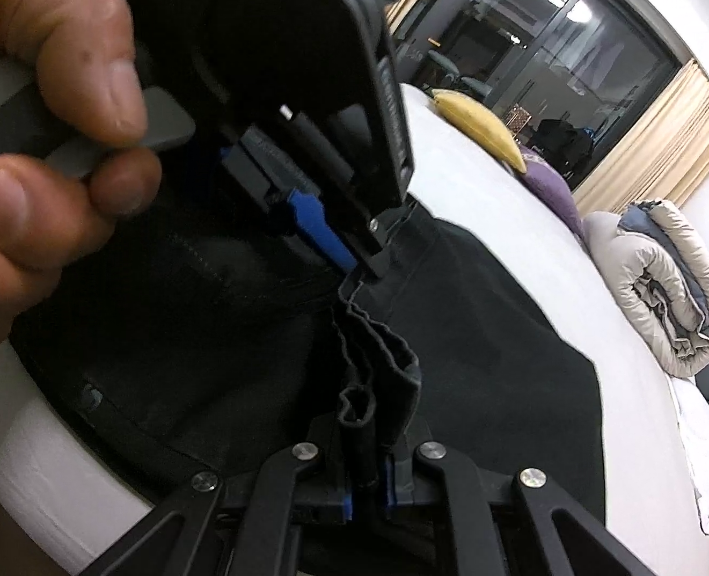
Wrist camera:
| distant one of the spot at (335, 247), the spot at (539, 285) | the spot at (539, 285) |
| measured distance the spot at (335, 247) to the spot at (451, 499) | 0.108 meters |
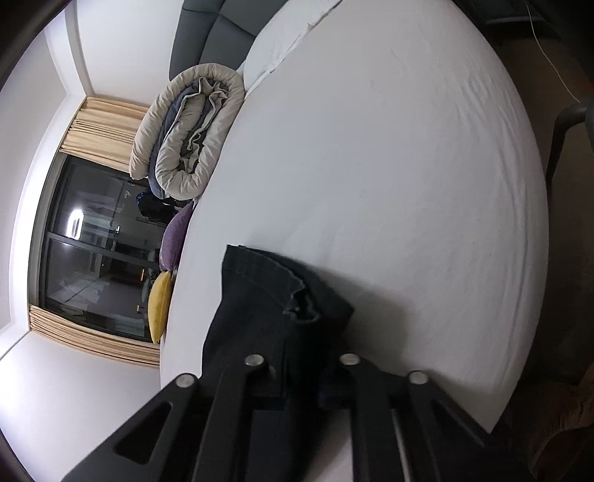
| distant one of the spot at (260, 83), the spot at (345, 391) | the spot at (260, 83) |
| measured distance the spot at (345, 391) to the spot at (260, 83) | 1.006 meters |
